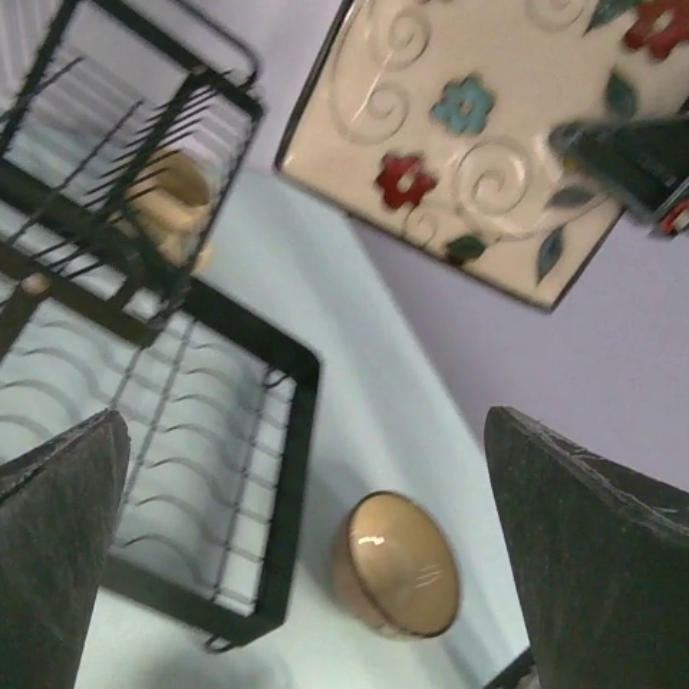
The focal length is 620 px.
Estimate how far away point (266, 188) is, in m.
0.887
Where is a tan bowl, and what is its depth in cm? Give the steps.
Pixel: (394, 559)
Edges: (396, 494), (396, 636)
Apparent size = 636 − 494 = 142 px
Physical size ≈ 12.9 cm
Depth = focal length × physical size ÷ apparent size = 620 × 12.9 ÷ 142 = 56.3 cm
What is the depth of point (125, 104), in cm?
70.9
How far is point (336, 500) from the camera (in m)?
0.620
